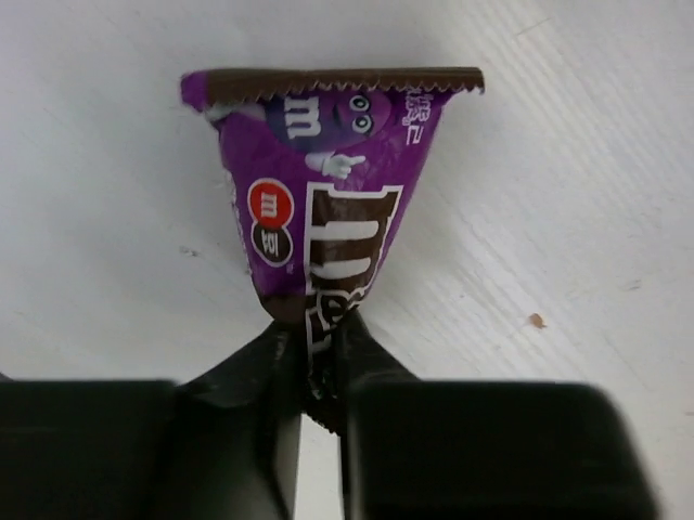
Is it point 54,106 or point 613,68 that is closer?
point 613,68

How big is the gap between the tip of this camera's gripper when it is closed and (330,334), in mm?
38

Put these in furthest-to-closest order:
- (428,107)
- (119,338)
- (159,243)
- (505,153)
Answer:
(119,338) → (159,243) → (505,153) → (428,107)

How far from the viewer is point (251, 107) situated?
0.087 metres

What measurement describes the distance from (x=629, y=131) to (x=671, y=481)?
152mm

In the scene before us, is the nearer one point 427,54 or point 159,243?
point 427,54

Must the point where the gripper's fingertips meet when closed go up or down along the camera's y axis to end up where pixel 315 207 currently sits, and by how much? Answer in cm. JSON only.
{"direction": "up", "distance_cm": 2.9}

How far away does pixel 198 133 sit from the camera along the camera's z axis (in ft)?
0.406

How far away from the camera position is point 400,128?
0.292ft

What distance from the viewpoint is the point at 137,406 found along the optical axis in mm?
34

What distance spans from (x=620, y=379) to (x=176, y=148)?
0.550 feet

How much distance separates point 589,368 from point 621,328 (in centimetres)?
1.9

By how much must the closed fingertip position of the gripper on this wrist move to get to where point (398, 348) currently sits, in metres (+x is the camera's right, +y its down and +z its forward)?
(0.027, 0.014, 0.006)

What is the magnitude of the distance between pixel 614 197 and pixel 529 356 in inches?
2.42

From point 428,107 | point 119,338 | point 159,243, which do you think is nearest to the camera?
point 428,107

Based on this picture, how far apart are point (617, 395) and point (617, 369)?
13 mm

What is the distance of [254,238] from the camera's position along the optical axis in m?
0.101

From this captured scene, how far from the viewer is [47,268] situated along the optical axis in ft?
0.531

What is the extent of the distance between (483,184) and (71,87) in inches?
4.80

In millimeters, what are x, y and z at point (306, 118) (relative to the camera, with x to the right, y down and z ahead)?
(-7, -30, 87)

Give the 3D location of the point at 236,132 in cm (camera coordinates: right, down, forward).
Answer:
(-2.2, -2.8, 9.0)

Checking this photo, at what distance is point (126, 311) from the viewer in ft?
0.549

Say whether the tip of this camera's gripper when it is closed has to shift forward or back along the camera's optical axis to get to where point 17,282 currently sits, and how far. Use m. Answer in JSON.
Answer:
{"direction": "forward", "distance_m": 0.019}

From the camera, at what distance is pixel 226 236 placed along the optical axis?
0.141 metres

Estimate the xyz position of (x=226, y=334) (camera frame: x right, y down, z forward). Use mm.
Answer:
(-44, 27, 165)

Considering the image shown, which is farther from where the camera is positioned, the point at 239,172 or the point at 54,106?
the point at 54,106

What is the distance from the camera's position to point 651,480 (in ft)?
0.567
